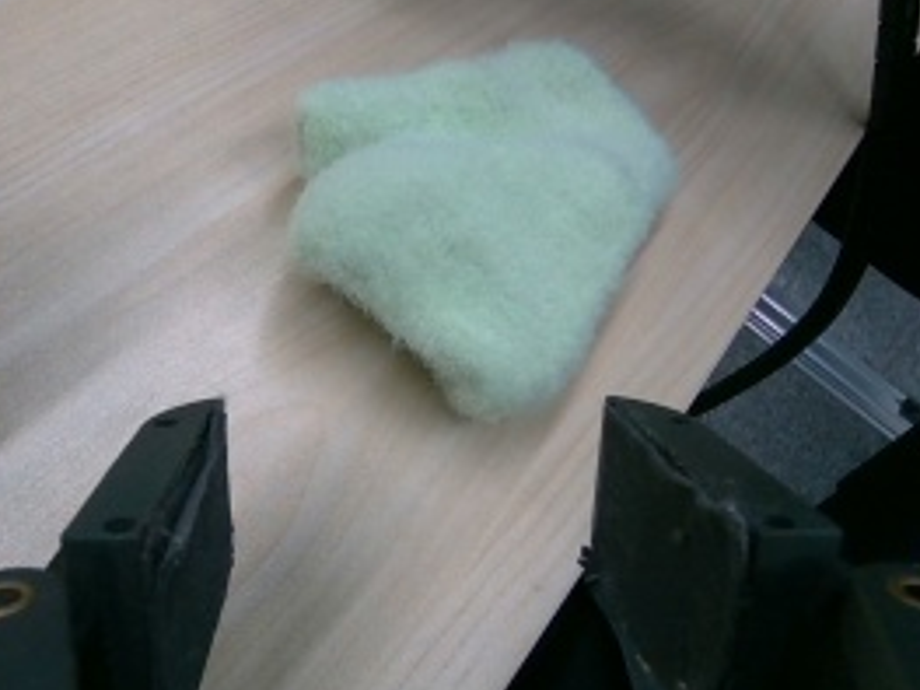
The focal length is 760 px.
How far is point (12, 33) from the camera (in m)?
0.18
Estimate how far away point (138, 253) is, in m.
0.16
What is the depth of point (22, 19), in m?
0.18
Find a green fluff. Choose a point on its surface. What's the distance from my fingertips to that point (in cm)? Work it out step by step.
Where the fingertips would meet: pixel (421, 450), depth ≈ 11.4 cm
Green fluff: pixel (487, 162), depth ≈ 16.5 cm
Ahead = object depth - fingertip depth = 16.5 - 11.4 = 5.1 cm
Right of the fingertips ≈ 1.9 cm
Down from the fingertips ≈ -5.9 cm
Distance = √(ahead² + right² + down²) = √(5.1² + 1.9² + (-5.9)²) = 8.0 cm
